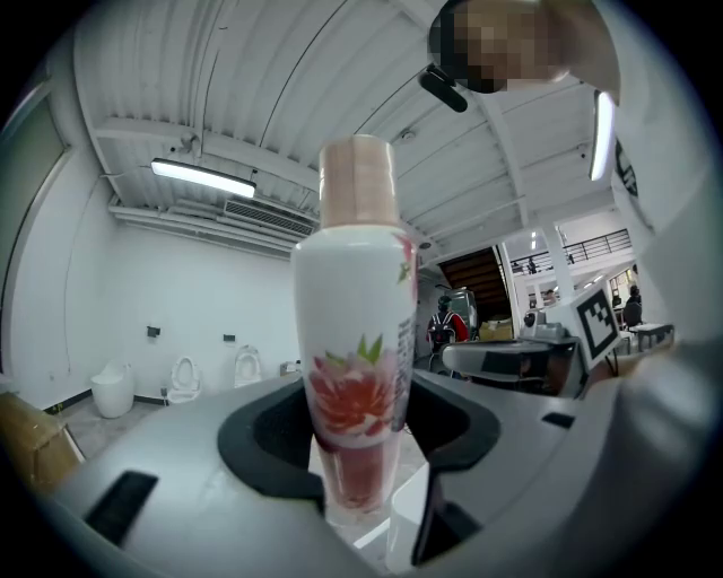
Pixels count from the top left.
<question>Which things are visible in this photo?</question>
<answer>A floral-patterned bottle, gripper jaws, toilets, ceiling lights, a cardboard box and a black-and-white square marker are in view.</answer>
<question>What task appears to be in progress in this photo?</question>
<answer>Gripping a bottle</answer>
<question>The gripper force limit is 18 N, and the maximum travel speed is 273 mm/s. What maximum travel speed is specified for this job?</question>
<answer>273 mm/s</answer>
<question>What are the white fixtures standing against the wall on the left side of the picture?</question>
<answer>Toilets</answer>
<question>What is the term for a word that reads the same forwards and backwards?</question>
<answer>A palindrome</answer>
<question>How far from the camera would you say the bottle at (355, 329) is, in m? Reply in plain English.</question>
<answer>The camera is separated from the bottle at (355, 329) by 0.05 m.</answer>
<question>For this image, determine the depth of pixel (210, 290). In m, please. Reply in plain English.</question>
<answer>The distance between the lens and pixel (210, 290) is 2.16 m.</answer>
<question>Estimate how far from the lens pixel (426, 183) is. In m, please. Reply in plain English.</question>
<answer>From where the picture was taken, pixel (426, 183) is about 1.86 m away.</answer>
